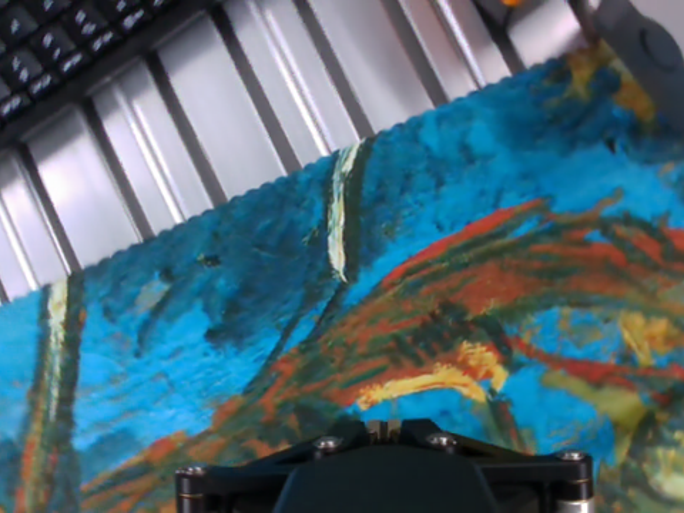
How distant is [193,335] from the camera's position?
12.63 inches

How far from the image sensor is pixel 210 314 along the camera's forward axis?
1.052 feet

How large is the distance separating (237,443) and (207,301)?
0.231 feet

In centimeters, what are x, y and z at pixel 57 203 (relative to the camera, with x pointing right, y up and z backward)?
(-14.2, 2.7, -33.5)

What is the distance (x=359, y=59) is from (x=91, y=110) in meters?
0.137

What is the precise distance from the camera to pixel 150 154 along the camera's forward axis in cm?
33.1

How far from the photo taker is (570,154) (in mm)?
304

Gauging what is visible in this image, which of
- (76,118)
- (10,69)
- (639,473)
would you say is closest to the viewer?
(639,473)

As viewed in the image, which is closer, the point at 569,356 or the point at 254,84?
the point at 569,356

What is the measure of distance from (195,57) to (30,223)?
0.384 ft

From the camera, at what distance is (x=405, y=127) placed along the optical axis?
1.034 ft

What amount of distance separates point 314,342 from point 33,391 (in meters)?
0.140

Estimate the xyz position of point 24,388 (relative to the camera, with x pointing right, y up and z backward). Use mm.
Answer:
(-155, -65, -329)

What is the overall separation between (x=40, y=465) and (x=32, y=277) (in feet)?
0.302

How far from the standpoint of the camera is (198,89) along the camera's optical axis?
13.00 inches

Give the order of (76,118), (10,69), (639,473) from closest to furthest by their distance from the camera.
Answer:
1. (639,473)
2. (10,69)
3. (76,118)

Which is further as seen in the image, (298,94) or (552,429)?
(298,94)

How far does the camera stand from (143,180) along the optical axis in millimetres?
331

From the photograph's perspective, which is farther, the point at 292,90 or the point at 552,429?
the point at 292,90

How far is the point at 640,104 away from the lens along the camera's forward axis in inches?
11.88

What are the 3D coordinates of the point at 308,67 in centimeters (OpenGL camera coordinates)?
(-1.6, 9.4, -32.4)

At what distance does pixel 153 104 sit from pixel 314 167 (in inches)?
3.45

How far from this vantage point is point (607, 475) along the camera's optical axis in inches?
11.53
